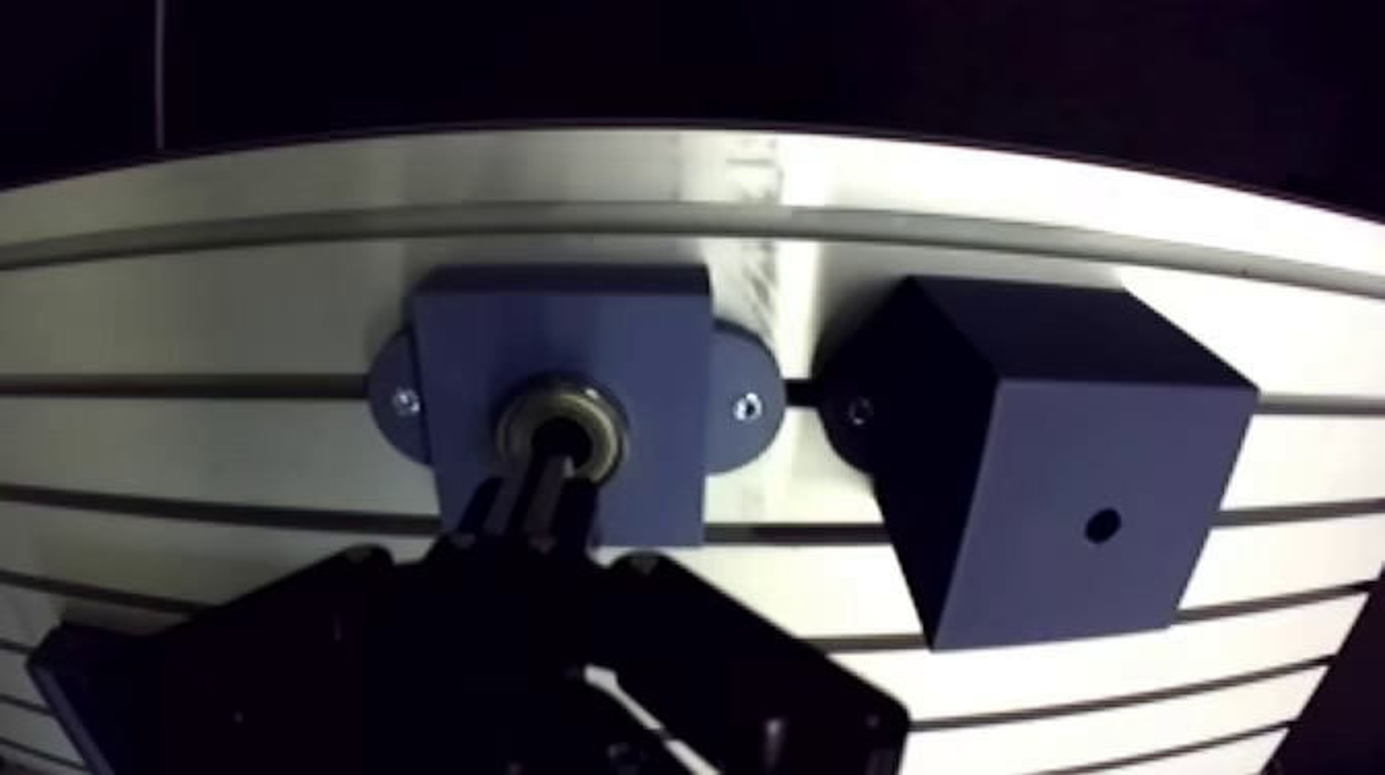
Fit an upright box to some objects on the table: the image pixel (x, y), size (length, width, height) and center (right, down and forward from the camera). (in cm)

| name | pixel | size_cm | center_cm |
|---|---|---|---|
| blue box | [1041, 462] | [9.1, 7.5, 7.0] | [8.5, 1.4, 19.6] |

